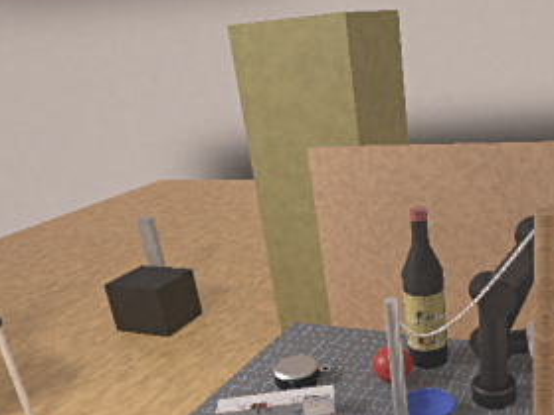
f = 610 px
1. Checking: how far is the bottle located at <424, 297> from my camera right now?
1.056 m
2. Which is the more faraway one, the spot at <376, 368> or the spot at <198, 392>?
the spot at <198, 392>
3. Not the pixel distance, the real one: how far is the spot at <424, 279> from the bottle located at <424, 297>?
0.034 m
